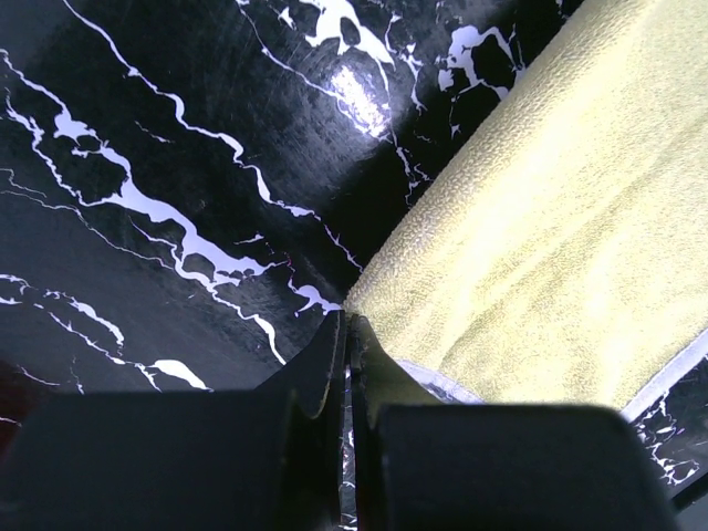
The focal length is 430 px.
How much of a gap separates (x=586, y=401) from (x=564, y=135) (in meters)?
0.17

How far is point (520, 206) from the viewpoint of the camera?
17.7 centimetres

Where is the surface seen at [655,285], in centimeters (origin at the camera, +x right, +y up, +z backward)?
(15.6, -0.9, -22.2)

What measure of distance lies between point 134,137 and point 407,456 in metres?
0.16

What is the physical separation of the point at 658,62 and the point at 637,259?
0.298ft

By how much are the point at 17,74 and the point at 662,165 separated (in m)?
0.25

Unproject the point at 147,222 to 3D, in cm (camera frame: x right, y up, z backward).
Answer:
(-8.0, 1.8, -16.5)

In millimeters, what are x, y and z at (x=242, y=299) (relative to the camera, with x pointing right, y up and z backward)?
(-49, -13, -188)

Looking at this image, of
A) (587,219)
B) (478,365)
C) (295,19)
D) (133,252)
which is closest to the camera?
(295,19)

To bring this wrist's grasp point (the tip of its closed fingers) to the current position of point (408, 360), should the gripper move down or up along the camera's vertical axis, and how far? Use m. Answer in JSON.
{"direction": "down", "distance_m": 0.021}

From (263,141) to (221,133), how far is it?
0.01m

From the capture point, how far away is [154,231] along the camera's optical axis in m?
0.17

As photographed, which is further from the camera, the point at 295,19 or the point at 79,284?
the point at 79,284

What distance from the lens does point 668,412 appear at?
0.30 metres

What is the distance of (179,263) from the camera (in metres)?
0.17

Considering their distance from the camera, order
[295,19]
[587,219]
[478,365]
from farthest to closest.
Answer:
1. [478,365]
2. [587,219]
3. [295,19]

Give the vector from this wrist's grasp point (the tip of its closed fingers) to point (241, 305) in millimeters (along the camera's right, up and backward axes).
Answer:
(-48, 3, -40)

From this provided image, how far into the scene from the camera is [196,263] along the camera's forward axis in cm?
17.6

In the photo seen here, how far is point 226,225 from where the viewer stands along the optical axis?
172 mm

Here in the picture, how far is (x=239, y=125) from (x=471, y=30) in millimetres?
95

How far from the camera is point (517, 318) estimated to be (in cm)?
21.1

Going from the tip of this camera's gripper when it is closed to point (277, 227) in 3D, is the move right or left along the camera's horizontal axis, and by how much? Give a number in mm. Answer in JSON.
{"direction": "left", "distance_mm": 30}

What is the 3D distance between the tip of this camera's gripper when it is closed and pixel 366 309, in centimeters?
1.1

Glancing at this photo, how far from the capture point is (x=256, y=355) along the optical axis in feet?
0.66

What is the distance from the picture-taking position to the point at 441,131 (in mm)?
177

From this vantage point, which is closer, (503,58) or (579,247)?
(503,58)

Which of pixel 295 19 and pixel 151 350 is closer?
pixel 295 19
